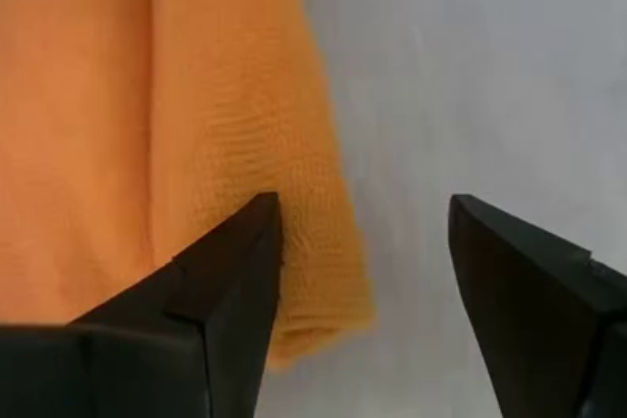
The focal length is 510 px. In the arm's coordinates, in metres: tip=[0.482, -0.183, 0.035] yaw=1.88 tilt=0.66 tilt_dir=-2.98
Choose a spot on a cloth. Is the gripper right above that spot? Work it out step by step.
Cloth: pixel (68, 87)
Going straight down, the gripper lands at: (361, 232)
Offset right in the image ~ -0.076 m
Offset up in the image ~ 0.040 m
Image right, in the arm's axes = (cos(yaw), sin(yaw)) = (cos(1.88), sin(1.88)) = (-0.304, 0.953)
Image up, in the arm's axes = (-sin(yaw), cos(yaw)) = (-0.953, -0.304)
Move = offset right * image right + offset up * image up = -0.076 * (-0.304, 0.953) + 0.040 * (-0.953, -0.304) = (-0.015, -0.085) m
New position = tip + move = (0.482, -0.183) + (-0.015, -0.085) = (0.467, -0.268) m
Distance to move = sqrt((-0.015)**2 + (-0.085)**2) = 0.086 m
Lined up (within 0.02 m)? 0.086 >= 0.02, so no
